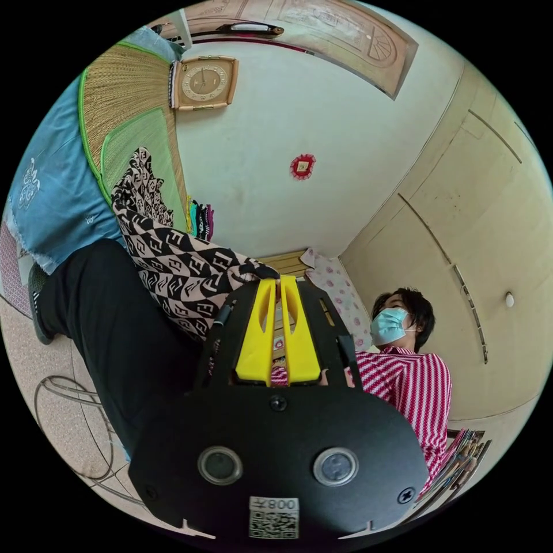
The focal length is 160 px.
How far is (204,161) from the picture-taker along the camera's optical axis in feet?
3.300

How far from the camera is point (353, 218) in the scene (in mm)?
2432

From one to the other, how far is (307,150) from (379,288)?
2.602 meters

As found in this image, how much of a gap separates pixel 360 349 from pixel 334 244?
1.946 meters

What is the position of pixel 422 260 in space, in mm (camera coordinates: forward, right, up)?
(1894, 2227, 325)

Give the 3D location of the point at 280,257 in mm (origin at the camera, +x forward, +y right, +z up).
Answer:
(2587, 20, 378)

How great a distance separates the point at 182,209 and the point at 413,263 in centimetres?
307.2

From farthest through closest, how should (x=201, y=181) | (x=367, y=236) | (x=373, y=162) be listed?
(x=367, y=236) → (x=373, y=162) → (x=201, y=181)

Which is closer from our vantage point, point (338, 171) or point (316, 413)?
point (316, 413)

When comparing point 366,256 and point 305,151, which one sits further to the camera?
point 366,256

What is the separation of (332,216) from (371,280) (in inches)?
60.26

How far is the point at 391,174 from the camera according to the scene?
1.684m

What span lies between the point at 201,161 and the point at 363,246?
2.995 metres

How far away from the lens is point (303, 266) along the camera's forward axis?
2562 mm

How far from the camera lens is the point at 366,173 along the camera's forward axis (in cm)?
160.9

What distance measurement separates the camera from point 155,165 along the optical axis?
1.489ft

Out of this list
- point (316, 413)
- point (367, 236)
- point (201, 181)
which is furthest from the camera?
point (367, 236)

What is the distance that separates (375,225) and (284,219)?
183.3 centimetres

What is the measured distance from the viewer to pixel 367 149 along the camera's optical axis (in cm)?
127.6

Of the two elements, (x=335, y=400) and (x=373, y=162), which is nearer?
(x=335, y=400)

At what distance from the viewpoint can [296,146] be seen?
1141 mm

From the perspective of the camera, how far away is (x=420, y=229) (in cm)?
184.6

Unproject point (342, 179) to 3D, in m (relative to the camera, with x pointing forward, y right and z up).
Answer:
(1.625, 0.763, 1.220)
